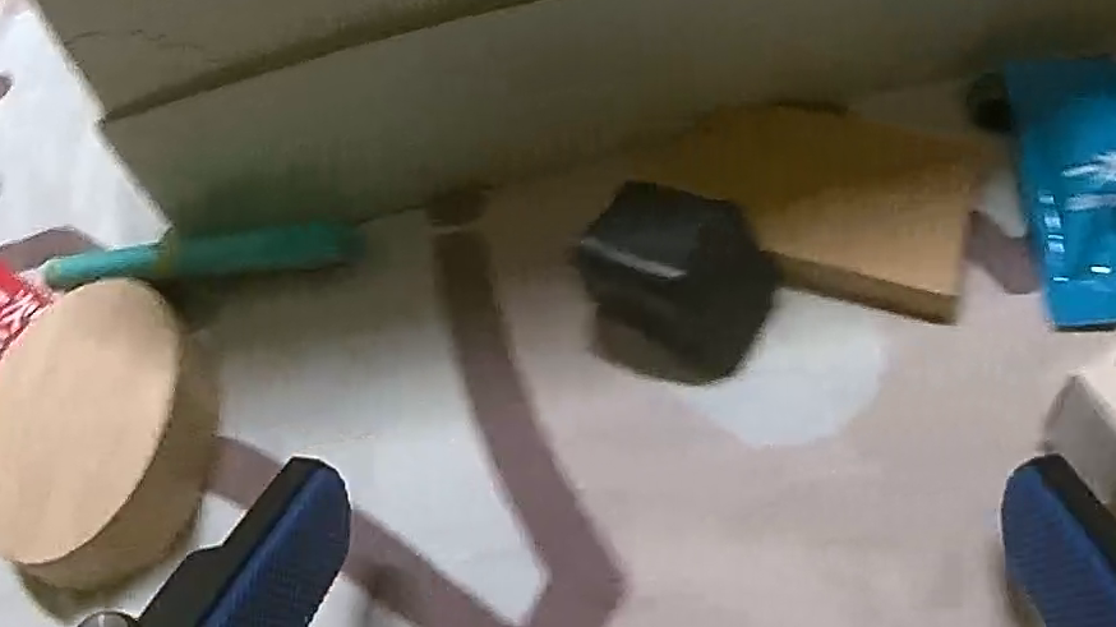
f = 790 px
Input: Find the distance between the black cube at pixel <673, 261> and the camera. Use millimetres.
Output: 129 mm.
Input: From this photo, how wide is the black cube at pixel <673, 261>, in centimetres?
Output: 4 cm.
